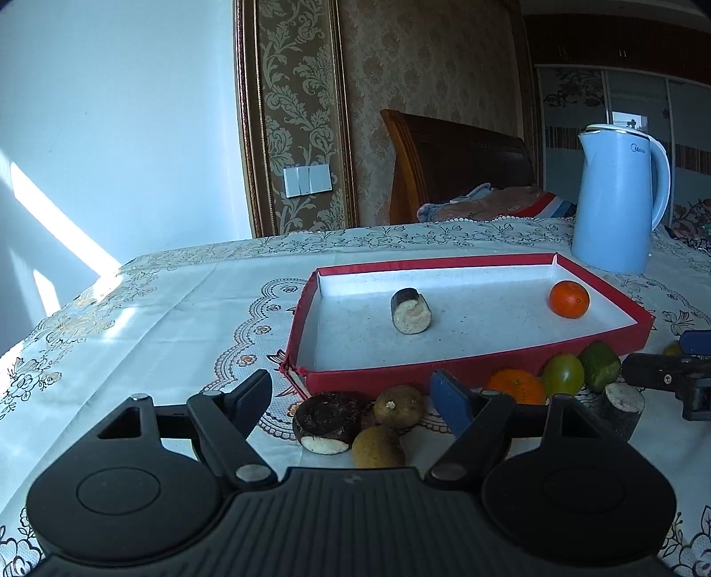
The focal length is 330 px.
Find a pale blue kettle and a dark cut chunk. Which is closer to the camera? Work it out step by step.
Pale blue kettle: at (618, 199), depth: about 36.7 cm
Dark cut chunk: at (411, 303), depth: about 28.4 cm
Compare the depths: 28.4 < 36.7
Closer to the camera: dark cut chunk
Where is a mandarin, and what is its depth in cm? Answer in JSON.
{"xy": [569, 299], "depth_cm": 27.9}
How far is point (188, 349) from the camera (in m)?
0.294
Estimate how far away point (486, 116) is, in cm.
183.0
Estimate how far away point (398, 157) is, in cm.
120.9
